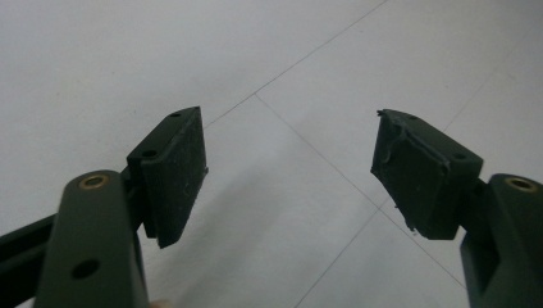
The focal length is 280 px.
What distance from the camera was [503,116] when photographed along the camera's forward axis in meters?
0.173

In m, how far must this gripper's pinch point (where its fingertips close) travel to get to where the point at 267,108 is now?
0.056

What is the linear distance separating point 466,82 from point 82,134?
9.14 inches

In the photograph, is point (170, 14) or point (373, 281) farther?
point (170, 14)

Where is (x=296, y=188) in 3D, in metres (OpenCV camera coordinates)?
(0.012, 0.017, 0.140)

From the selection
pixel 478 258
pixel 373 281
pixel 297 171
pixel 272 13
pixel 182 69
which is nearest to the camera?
pixel 478 258

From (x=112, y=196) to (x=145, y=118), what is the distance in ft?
0.290

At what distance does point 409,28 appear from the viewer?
200mm

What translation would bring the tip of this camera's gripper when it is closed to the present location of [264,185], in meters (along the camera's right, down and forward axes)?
(-0.008, 0.020, 0.032)

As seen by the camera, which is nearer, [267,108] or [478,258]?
[478,258]

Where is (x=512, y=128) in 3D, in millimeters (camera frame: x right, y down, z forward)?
(148, -15, 169)

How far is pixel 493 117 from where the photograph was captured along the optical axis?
0.562ft

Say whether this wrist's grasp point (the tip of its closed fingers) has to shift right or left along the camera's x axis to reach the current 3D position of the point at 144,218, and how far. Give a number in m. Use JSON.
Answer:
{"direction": "left", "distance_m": 0.043}

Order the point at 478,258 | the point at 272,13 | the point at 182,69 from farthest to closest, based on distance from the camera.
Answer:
the point at 272,13
the point at 182,69
the point at 478,258

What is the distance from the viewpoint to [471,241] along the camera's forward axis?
69 millimetres

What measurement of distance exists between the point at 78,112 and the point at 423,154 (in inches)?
6.41

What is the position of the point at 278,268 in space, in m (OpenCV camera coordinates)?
(0.003, 0.051, 0.123)

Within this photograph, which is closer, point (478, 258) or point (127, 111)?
point (478, 258)

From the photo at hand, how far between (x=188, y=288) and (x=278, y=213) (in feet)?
0.165

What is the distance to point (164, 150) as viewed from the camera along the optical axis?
0.265ft

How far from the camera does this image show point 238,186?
13.8 cm

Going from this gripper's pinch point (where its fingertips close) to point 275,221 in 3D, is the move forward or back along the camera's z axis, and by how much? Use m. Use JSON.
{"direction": "forward", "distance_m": 0.024}

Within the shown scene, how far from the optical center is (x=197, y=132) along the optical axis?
107 millimetres

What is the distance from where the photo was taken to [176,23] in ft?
0.596

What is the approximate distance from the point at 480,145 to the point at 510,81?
6.4cm

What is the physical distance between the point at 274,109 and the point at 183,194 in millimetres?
83

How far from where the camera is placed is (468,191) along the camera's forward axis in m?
0.073
